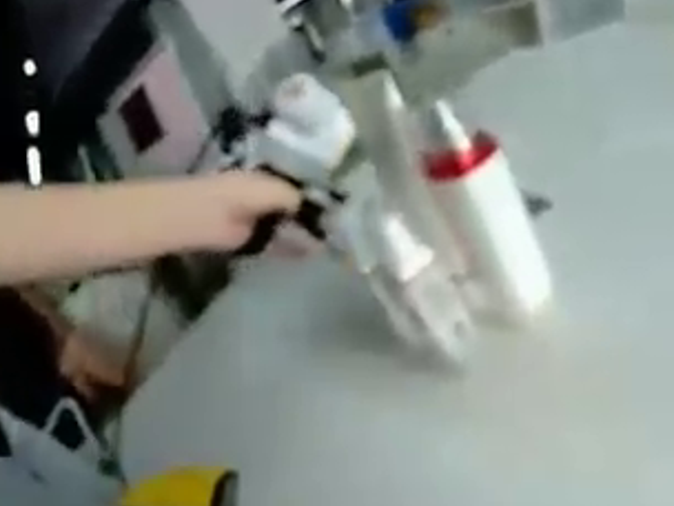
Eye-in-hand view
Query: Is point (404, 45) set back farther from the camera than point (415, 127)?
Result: Yes.
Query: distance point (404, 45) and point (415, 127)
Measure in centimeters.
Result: 284.2 centimeters.
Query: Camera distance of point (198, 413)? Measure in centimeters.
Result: 44.7 centimeters.
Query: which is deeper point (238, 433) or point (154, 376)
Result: Point (154, 376).
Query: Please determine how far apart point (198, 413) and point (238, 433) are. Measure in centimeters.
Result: 8.7 centimeters.
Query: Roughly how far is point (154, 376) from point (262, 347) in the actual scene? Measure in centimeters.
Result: 22.3 centimeters.
